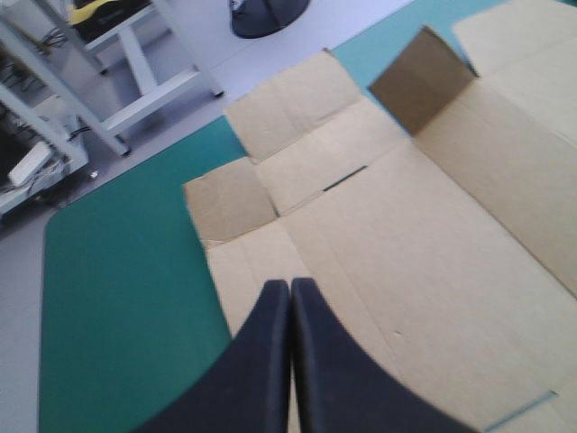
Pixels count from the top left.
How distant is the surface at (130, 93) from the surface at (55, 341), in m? Around 1.737 m.
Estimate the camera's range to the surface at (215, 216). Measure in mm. Around 533 mm.
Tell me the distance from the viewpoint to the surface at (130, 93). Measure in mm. Around 2084 mm.
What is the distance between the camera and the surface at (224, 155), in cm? Around 61.1 cm.
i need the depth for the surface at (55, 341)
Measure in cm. Around 53.3 cm.
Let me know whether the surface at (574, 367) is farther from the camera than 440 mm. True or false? False.
